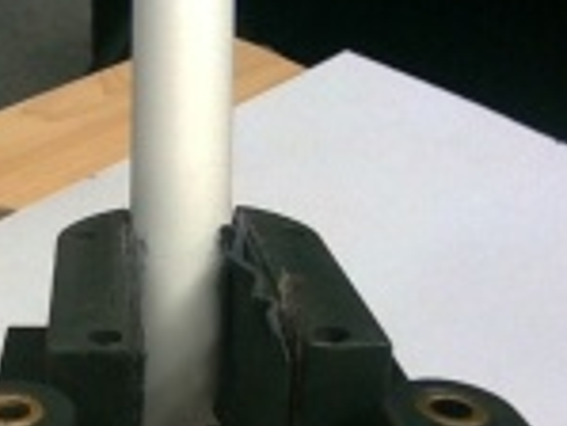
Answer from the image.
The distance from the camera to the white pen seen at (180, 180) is 8.6 centimetres.
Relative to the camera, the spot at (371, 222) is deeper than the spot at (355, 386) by 29.2 centimetres.
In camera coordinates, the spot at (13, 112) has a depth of 43.1 centimetres.
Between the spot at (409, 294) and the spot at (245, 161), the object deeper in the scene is the spot at (245, 161).
